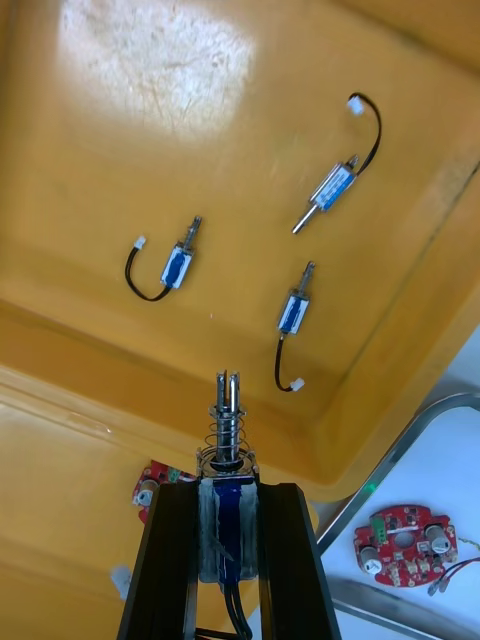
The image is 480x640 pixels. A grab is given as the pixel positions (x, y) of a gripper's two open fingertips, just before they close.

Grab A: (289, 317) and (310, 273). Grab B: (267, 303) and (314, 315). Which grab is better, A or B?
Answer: B

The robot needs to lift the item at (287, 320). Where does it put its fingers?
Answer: [[272, 289], [320, 300]]

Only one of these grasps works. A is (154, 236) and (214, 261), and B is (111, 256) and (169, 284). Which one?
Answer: A

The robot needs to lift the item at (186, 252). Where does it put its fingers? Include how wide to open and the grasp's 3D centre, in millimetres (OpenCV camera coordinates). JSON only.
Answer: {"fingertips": [[161, 239], [207, 261]], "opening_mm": 36, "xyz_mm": [-33, -42, 279]}

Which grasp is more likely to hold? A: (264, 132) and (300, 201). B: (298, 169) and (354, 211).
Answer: B

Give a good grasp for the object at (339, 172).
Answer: [[299, 181], [336, 217]]

